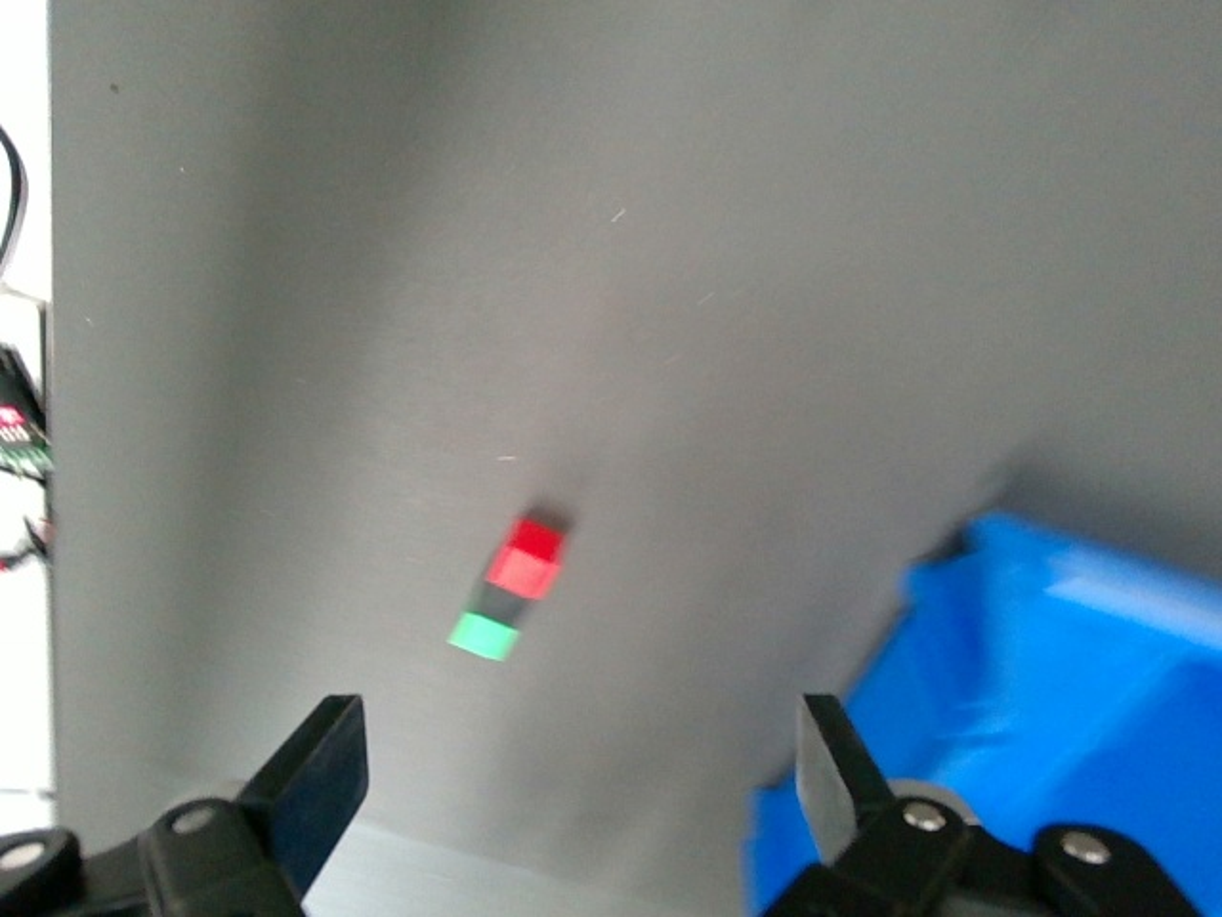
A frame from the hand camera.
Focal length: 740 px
The span of the red cube from edge to edge is 4.1 cm.
The red cube appears at a camera distance of 49.9 cm.
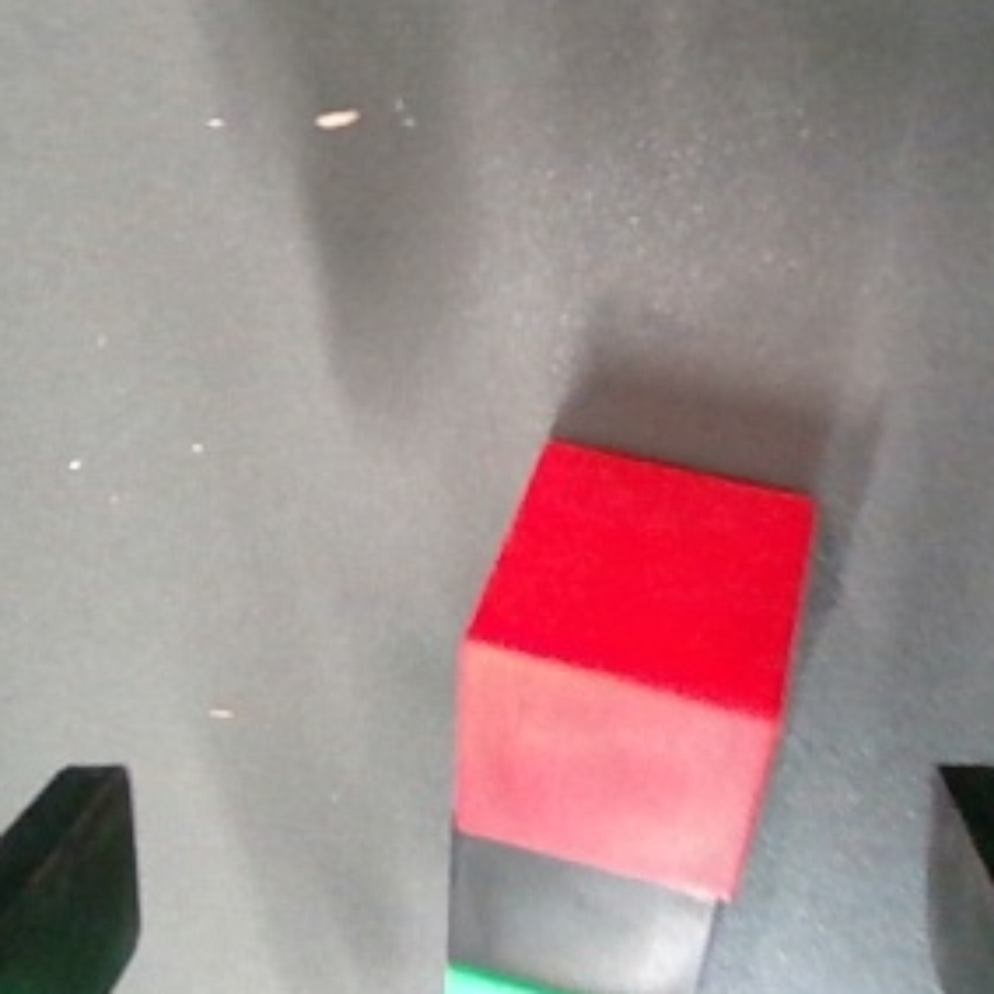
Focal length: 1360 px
The red cube appears at a camera distance of 13.7 cm.
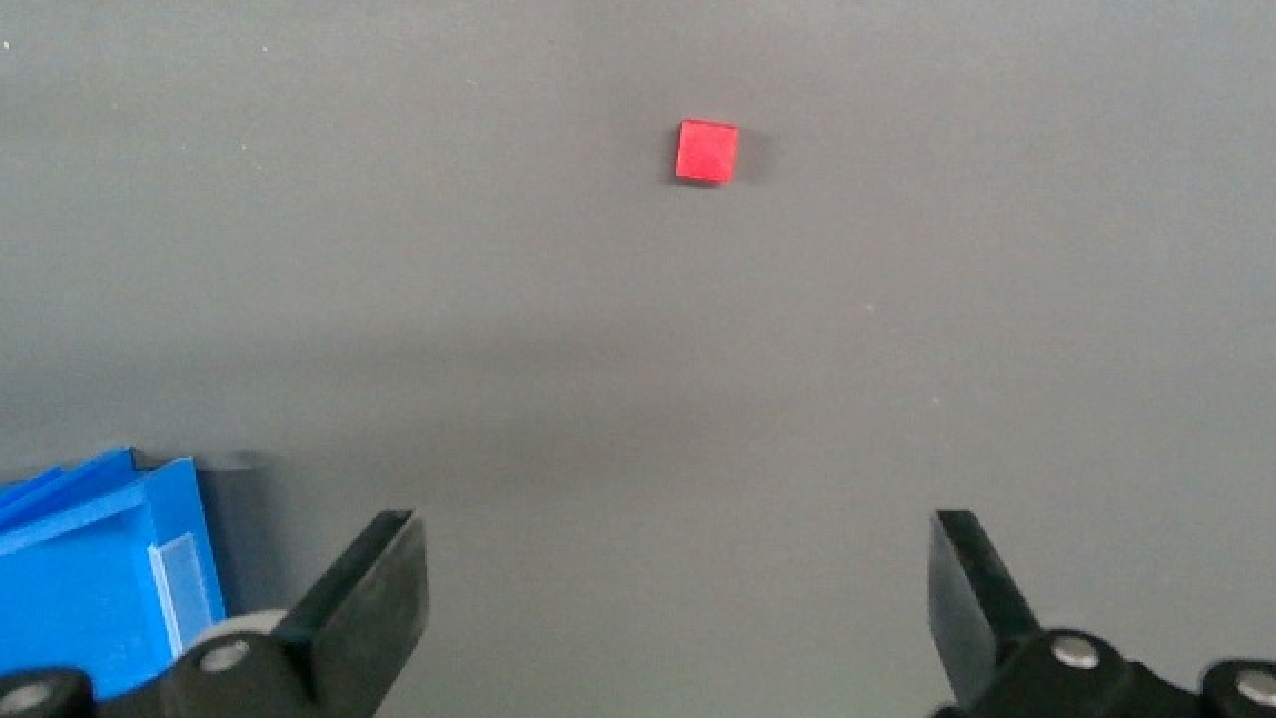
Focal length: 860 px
The red cube appears at a camera distance of 56.5 cm.
